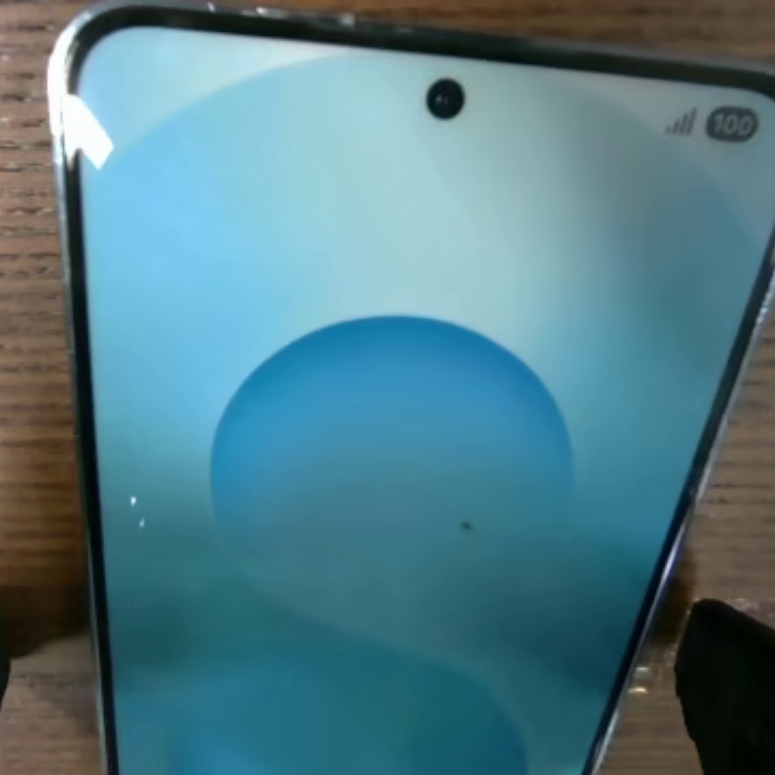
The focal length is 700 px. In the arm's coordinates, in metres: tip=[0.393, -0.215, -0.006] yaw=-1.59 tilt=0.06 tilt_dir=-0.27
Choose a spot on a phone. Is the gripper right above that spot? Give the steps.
Phone: pixel (427, 237)
Where the gripper would land: (342, 637)
Error right in the image ≈ 0.008 m
Error up in the image ≈ 0.055 m
Image right, in the arm's axes = (cos(yaw), sin(yaw)) = (cos(-1.59), sin(-1.59)) = (-0.019, -1.000)
Image up, in the arm's axes = (-sin(yaw), cos(yaw)) = (1.000, -0.019)
Move = error right × image right + error up × image up = 0.008 × (-0.019, -1.000) + 0.055 × (1.000, -0.019) = (0.055, -0.009) m
New position = tip + move = (0.393, -0.215) + (0.055, -0.009) = (0.448, -0.224) m
Distance to move = √(0.055² + (-0.009)²) = 0.056 m
Lined up (within 0.02 m)? 0.056 ≥ 0.02, so no
